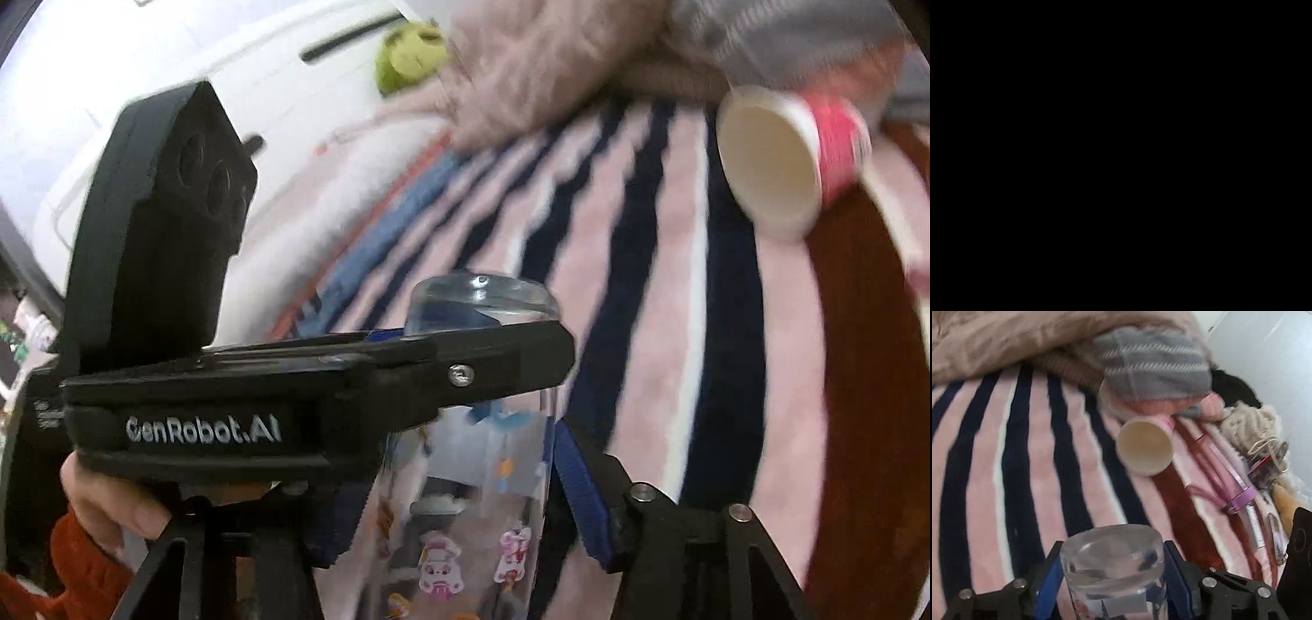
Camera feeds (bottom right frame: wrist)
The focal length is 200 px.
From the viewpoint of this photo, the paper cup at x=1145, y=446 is 27.5 centimetres away.
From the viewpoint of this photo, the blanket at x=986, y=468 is 18.5 centimetres away.
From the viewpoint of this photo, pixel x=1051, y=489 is 21.2 centimetres away.
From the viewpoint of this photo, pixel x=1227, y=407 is 74.8 centimetres away.
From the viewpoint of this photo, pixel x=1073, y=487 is 22.9 centimetres away.
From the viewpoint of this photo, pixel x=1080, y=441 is 28.7 centimetres away.
